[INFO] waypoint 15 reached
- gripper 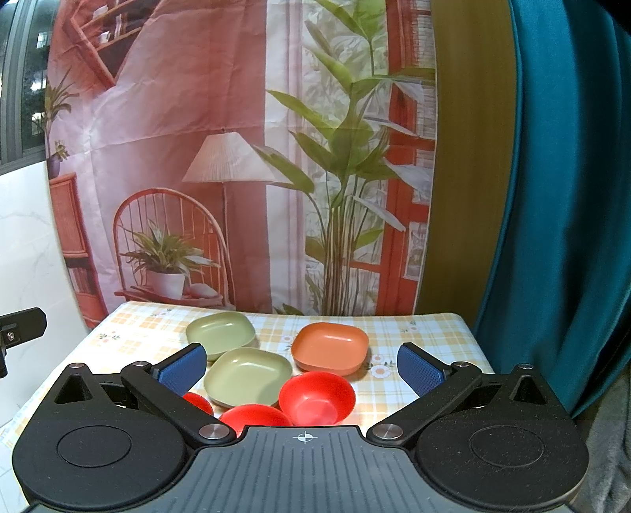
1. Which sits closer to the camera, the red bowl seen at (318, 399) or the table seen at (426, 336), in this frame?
The red bowl.
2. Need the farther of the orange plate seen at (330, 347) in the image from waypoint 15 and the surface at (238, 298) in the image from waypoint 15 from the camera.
The surface at (238, 298) in the image from waypoint 15.
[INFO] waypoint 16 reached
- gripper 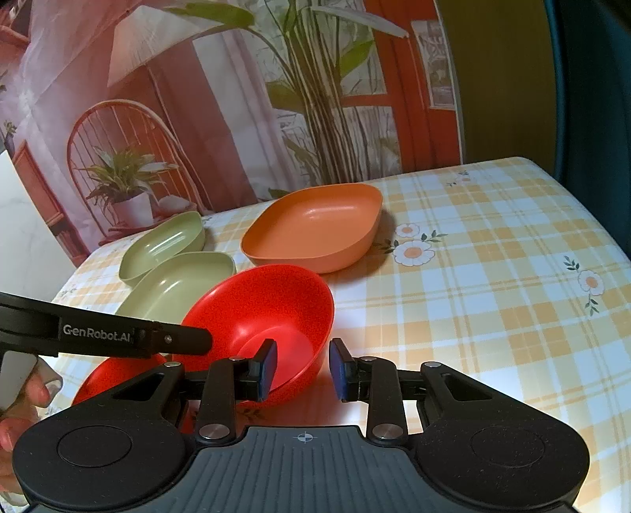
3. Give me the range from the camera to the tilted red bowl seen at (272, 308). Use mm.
214mm.
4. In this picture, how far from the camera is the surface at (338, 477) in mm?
45mm.
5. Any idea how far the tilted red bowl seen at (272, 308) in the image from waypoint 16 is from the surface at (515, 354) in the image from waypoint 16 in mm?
177mm.
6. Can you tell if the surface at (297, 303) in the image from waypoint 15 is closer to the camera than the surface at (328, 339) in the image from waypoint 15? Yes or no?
No.
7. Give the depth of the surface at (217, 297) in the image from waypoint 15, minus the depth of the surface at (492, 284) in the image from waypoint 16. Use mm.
630mm.
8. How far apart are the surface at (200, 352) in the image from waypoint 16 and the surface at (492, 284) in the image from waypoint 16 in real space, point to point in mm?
228mm.
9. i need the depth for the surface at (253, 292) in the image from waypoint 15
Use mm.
810mm.
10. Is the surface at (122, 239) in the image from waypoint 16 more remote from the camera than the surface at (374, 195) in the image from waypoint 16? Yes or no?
Yes.
